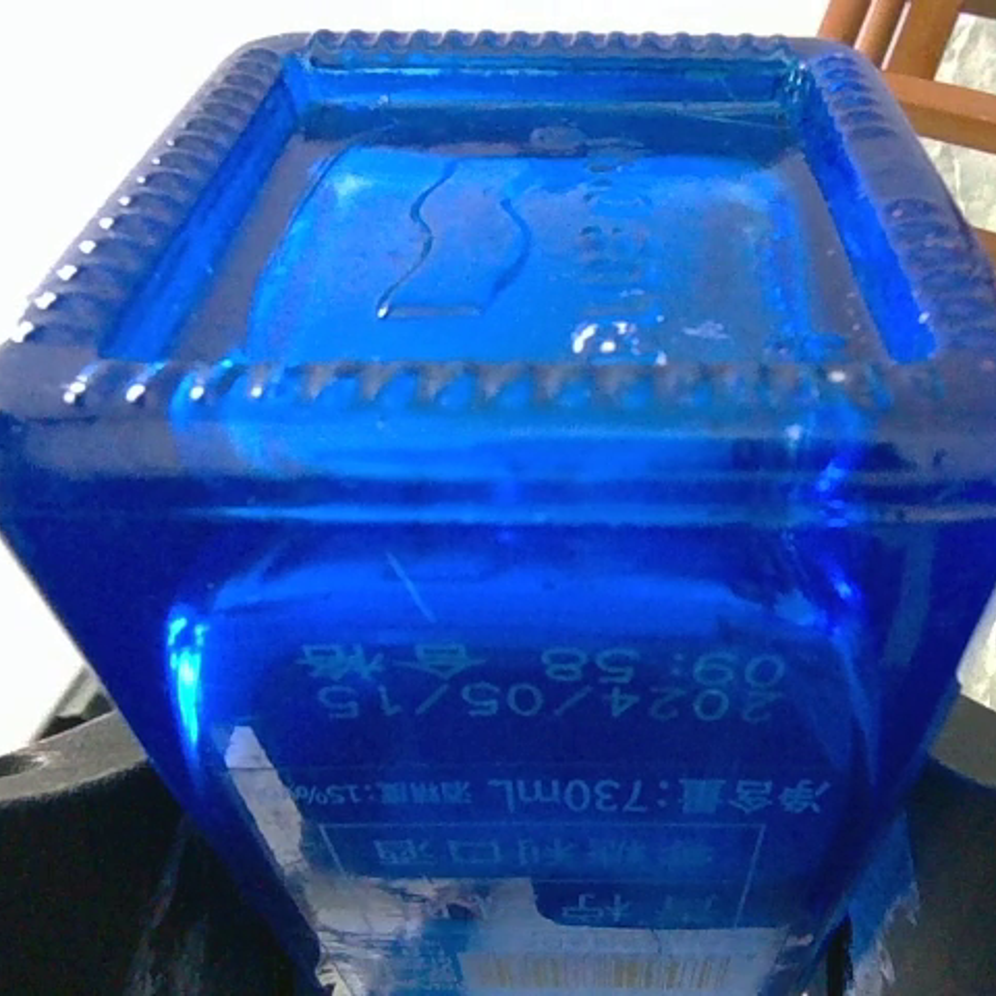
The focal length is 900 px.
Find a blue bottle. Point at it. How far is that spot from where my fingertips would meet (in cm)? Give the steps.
Where the fingertips would meet: at (577, 607), depth ≈ 14.9 cm
Blue bottle: at (513, 424), depth ≈ 4.9 cm
Ahead = object depth - fingertip depth = 4.9 - 14.9 = -10.0 cm
Right of the fingertips ≈ 0.0 cm
Down from the fingertips ≈ -2.2 cm
Distance = √(ahead² + right² + down²) = √((-10.0)² + 0.0² + (-2.2)²) = 10.2 cm
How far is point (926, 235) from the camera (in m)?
0.06
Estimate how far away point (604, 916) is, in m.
0.08
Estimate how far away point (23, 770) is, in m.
0.07
